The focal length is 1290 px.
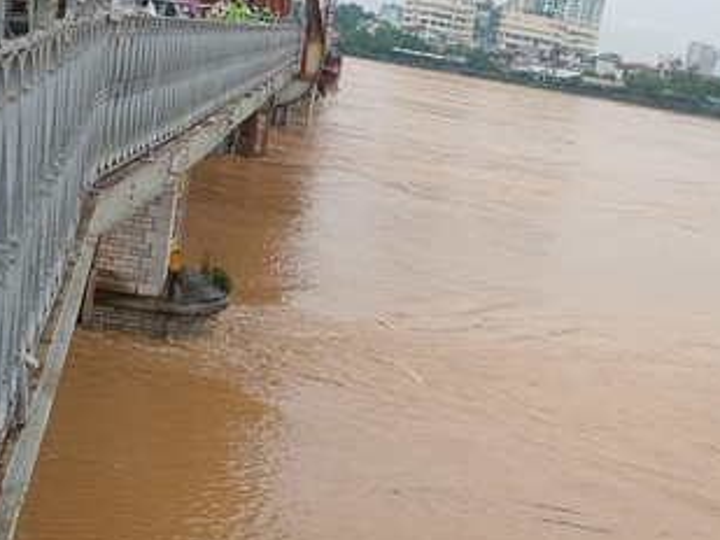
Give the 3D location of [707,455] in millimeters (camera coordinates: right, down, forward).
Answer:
(4095, 2185, 15164)

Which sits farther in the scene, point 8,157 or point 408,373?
point 408,373

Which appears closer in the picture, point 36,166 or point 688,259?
point 36,166

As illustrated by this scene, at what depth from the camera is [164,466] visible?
463 inches

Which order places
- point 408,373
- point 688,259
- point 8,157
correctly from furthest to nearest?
point 688,259 → point 408,373 → point 8,157

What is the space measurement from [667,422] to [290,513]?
6777 millimetres

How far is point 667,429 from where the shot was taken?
16.0m

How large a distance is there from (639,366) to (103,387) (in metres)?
8.78

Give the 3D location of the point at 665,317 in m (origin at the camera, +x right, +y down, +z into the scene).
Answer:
(5.45, 0.85, 22.97)

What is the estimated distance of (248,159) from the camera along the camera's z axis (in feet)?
111

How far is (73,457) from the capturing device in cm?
1148

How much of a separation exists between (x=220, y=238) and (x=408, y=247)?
4.58 m

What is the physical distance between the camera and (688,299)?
25209 millimetres

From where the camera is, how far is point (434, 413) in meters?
14.7

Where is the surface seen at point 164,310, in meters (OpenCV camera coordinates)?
(-2.28, 0.48, 15.07)

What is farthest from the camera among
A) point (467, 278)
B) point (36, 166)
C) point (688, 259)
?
point (688, 259)

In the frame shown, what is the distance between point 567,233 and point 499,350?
44.3 feet

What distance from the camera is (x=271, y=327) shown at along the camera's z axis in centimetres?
1702

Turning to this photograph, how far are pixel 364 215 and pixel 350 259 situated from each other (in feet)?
18.4

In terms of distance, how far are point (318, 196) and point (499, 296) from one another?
8848 millimetres

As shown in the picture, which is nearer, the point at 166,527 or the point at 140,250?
the point at 166,527

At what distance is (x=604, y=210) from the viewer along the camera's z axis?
37.7 m

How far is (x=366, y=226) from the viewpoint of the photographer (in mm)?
26778
